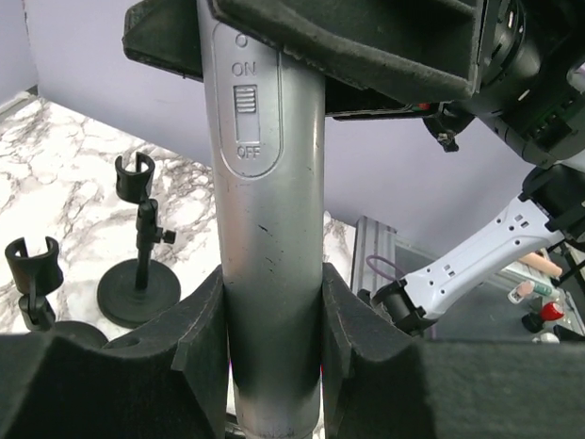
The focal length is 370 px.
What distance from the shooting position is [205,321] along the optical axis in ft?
0.286

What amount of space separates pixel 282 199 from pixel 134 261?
1.719ft

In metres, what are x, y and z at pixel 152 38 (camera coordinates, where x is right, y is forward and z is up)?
(-0.037, 0.098, 0.048)

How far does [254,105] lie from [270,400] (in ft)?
0.290

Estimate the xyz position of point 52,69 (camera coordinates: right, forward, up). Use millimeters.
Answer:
(-486, 746, 304)

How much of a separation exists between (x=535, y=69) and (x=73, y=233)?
610 millimetres

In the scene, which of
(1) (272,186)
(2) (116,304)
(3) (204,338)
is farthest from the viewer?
(2) (116,304)

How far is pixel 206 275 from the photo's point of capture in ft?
1.982

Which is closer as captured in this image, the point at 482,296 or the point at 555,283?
the point at 482,296

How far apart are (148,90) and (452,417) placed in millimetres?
815

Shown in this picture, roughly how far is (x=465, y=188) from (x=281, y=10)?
2.449 feet

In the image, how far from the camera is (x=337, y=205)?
832mm

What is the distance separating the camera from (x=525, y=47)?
0.185 m

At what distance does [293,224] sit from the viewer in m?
0.101

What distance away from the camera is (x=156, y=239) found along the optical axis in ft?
1.465

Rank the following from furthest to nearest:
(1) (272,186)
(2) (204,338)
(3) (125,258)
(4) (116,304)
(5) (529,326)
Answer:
1. (5) (529,326)
2. (3) (125,258)
3. (4) (116,304)
4. (1) (272,186)
5. (2) (204,338)

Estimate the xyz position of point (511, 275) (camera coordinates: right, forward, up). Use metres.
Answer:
(0.536, 0.893, -0.137)

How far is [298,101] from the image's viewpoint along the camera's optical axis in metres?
0.093

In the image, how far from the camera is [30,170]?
62.0cm

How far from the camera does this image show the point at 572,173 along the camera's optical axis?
41.1 cm

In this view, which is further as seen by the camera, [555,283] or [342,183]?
[555,283]

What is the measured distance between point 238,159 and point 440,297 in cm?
46.1

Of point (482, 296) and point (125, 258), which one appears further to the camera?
point (482, 296)
